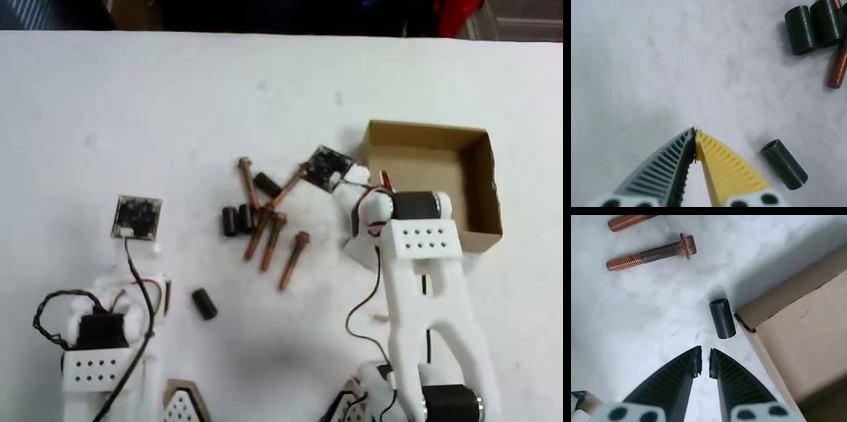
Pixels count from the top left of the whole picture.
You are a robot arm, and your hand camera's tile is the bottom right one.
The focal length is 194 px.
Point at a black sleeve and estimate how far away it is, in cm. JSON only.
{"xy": [722, 318], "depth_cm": 17.0}
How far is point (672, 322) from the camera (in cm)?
18.1
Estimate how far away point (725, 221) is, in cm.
16.0
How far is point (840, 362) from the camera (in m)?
0.221
